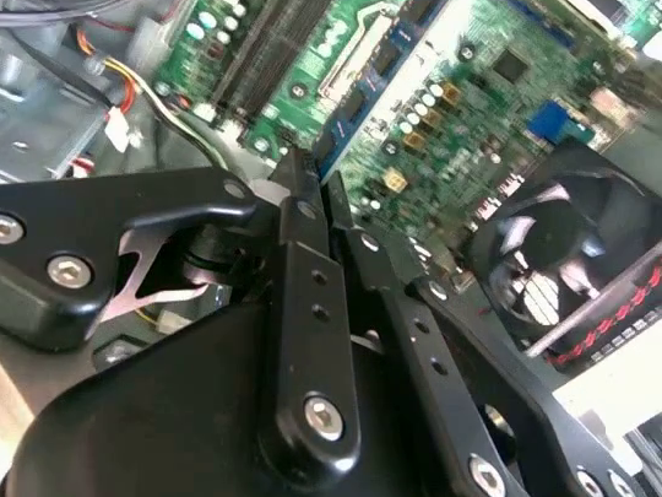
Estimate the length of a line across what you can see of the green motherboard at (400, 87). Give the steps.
True size: about 27.5 cm
Edge pixels: (156, 87), (606, 87)
Apparent size = 606 - 156 = 450 px
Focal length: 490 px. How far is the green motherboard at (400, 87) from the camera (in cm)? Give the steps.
Depth = focal length * true size / apparent size = 490 * 27.5 / 450 = 29.9 cm
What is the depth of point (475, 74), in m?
0.302
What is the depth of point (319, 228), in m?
0.121
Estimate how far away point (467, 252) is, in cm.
30.0
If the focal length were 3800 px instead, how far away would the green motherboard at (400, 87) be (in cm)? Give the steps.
Depth = focal length * true size / apparent size = 3800 * 27.5 / 450 = 232.2 cm
